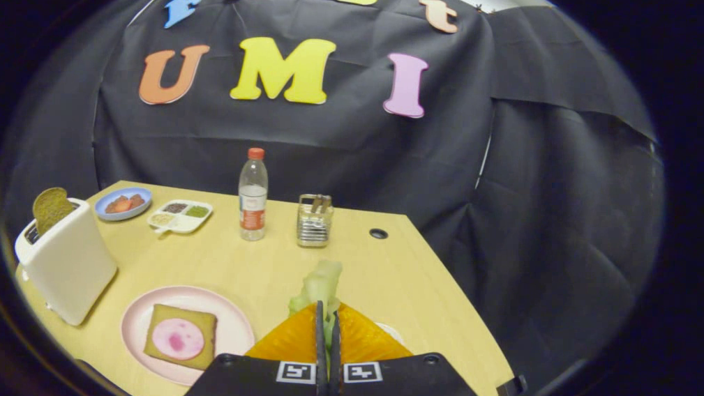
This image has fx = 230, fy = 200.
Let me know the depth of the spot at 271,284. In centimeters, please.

Estimated at 37.3 cm.

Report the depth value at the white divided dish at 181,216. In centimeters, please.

Estimated at 46.6 cm.

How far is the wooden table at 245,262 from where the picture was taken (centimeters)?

Close to 41.0 cm.

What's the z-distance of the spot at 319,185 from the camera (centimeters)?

I'd estimate 86.2 cm.

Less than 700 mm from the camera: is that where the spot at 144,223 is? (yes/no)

Yes.

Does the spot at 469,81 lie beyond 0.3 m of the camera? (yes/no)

Yes.

